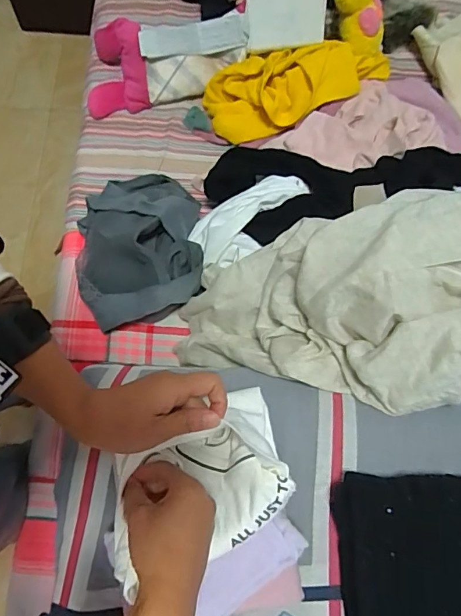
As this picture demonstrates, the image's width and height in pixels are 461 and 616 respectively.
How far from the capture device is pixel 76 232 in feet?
2.847

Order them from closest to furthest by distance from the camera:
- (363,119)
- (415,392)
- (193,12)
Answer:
(415,392) → (363,119) → (193,12)

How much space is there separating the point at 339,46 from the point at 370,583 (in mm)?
851

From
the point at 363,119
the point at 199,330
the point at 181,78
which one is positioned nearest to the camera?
the point at 199,330

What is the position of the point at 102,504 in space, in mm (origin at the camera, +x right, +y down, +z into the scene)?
(-140, 214, 492)

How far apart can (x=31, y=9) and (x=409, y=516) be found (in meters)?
1.866

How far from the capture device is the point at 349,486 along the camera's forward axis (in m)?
0.452

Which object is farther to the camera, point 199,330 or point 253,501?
point 199,330

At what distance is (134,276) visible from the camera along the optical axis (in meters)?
0.771

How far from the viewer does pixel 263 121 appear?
2.927 ft

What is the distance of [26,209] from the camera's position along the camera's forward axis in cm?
145.4

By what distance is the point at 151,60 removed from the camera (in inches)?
36.04

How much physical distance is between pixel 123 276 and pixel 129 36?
502mm

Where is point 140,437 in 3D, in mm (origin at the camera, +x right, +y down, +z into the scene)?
(-69, 99, 349)

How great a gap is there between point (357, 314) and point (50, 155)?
126.0 cm

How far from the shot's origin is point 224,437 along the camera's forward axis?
1.434 ft

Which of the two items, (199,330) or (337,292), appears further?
(199,330)

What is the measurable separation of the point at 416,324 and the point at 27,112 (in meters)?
1.444

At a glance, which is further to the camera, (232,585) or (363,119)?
(363,119)

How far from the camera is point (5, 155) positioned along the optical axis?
1491 millimetres

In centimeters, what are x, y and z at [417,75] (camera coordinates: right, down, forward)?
(39.0, -48.5, 100.6)

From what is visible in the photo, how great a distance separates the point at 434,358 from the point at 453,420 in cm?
9.2

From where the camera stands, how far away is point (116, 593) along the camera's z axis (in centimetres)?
46.3
